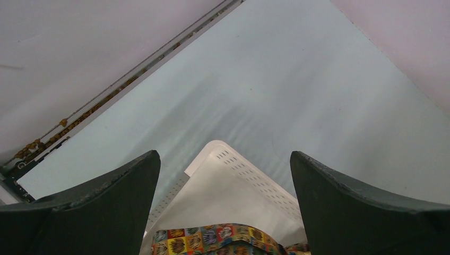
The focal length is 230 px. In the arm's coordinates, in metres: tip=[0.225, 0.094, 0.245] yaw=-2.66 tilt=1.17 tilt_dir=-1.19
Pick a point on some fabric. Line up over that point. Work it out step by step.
Fabric: at (222, 239)
Going straight down, the gripper lands at: (194, 173)
Error right in the picture: about 0.044 m
Error up in the picture: about -0.084 m
Picture right, in the arm's axes = (cos(yaw), sin(yaw)) = (cos(-2.66), sin(-2.66)) = (-0.886, -0.463)
Picture up, in the arm's axes = (-sin(yaw), cos(yaw)) = (0.463, -0.886)
Move = error right * picture right + error up * picture up = 0.044 * (-0.886, -0.463) + (-0.084) * (0.463, -0.886) = (-0.078, 0.054) m
New position = tip + move = (0.225, 0.094) + (-0.078, 0.054) = (0.147, 0.148) m
Distance to move = sqrt((-0.078)^2 + 0.054^2) = 0.095 m
Lined up to begin with (within 0.02 m)? 0.095 >= 0.02, so no
